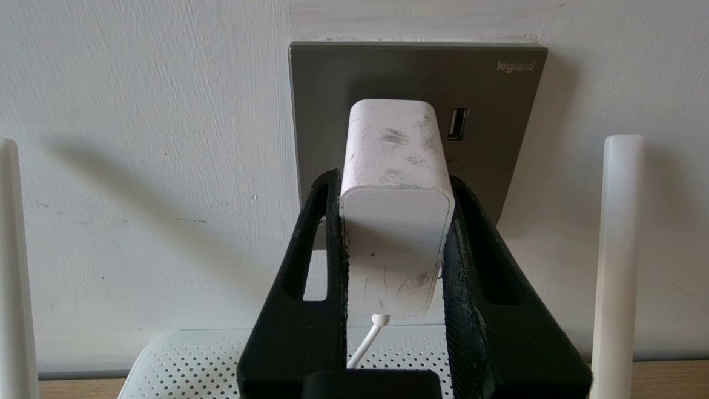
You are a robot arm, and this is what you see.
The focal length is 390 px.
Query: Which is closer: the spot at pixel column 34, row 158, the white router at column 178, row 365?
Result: spot at pixel column 34, row 158
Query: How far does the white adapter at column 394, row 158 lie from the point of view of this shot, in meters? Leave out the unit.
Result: 0.108
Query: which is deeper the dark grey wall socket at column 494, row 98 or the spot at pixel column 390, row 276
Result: dark grey wall socket at column 494, row 98
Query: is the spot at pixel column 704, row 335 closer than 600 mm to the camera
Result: Yes.
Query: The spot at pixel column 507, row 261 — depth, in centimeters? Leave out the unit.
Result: 8.8
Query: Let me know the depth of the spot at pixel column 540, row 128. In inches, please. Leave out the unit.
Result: 6.3
